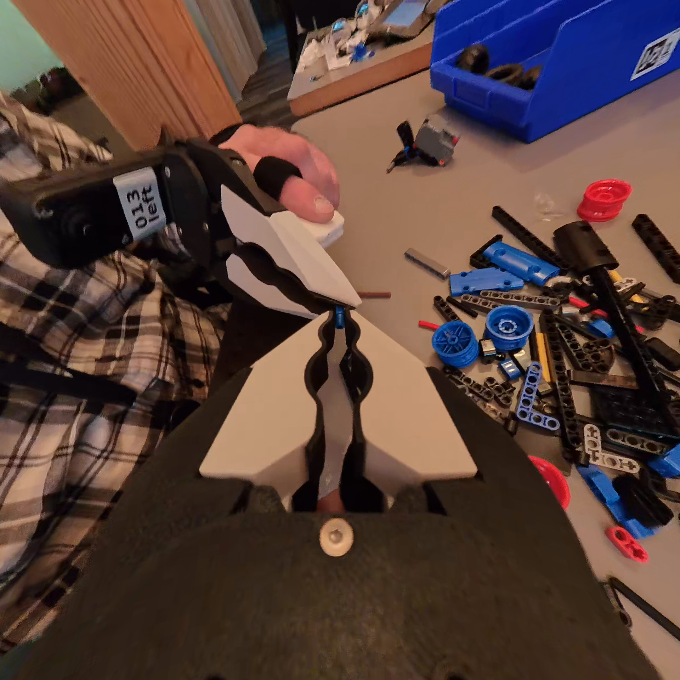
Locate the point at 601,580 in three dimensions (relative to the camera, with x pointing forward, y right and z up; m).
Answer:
(0.144, 0.132, -0.121)

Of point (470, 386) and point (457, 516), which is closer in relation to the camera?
point (457, 516)

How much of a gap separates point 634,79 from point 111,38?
707 mm

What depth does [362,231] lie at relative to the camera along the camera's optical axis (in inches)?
13.60

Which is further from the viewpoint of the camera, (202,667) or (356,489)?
(356,489)

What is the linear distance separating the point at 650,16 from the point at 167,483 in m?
0.509

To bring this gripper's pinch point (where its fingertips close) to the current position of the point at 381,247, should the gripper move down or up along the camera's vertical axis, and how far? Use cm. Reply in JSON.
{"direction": "up", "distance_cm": 9.0}

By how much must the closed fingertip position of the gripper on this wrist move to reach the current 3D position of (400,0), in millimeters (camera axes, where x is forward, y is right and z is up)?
(437, 125, 687)

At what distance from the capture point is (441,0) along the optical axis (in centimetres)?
56.2

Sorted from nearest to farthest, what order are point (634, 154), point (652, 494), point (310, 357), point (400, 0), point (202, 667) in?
1. point (202, 667)
2. point (310, 357)
3. point (652, 494)
4. point (634, 154)
5. point (400, 0)

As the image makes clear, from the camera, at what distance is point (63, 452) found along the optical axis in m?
0.205

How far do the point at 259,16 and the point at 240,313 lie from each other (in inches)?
251.38

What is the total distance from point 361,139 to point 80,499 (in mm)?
565

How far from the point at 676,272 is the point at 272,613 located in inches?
12.30

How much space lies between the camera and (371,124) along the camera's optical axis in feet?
1.587

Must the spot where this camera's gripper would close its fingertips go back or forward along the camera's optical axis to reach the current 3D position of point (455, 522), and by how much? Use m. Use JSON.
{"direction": "back", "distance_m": 0.101}

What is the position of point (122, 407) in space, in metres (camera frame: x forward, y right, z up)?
(0.242, -0.185, -0.057)

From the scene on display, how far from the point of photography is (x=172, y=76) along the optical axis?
476 millimetres

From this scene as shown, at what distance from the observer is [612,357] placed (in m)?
0.186

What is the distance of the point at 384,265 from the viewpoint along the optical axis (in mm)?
305

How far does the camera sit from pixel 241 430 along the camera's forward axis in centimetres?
7.3

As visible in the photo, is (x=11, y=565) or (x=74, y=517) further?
(x=74, y=517)

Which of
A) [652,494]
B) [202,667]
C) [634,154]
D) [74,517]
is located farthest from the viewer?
[634,154]

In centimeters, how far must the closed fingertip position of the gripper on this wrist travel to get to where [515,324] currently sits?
14.4

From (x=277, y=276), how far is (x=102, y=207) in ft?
0.339

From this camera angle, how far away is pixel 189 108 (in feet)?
1.677

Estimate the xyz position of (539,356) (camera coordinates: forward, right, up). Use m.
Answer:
(0.205, 0.144, -0.012)
